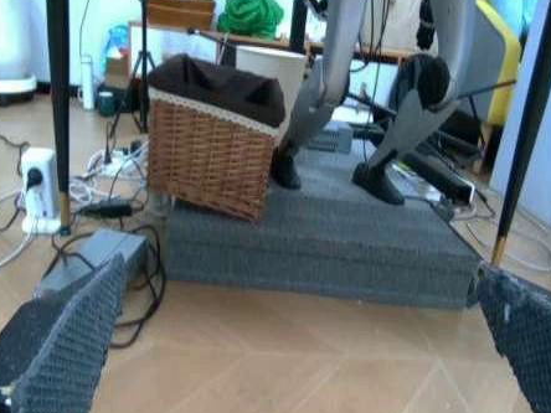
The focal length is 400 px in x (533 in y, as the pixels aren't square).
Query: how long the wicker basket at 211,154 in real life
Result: 279 millimeters.
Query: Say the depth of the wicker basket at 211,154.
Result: 940 millimeters.
